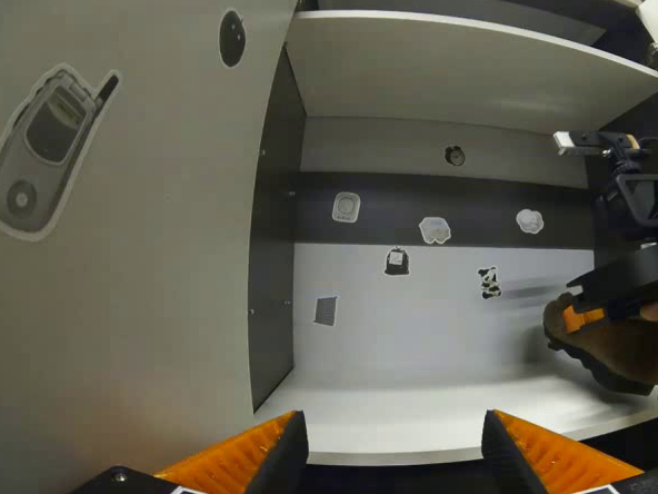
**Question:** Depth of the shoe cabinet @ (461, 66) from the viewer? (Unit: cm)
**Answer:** about 36 cm

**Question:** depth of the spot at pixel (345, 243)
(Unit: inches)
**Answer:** about 20 in

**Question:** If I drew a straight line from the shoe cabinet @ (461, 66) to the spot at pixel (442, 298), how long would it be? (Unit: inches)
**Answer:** about 14 in

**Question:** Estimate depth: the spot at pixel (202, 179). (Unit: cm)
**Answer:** about 17 cm

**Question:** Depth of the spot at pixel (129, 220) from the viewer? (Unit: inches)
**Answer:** about 4 in

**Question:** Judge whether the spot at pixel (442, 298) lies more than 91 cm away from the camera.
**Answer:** no

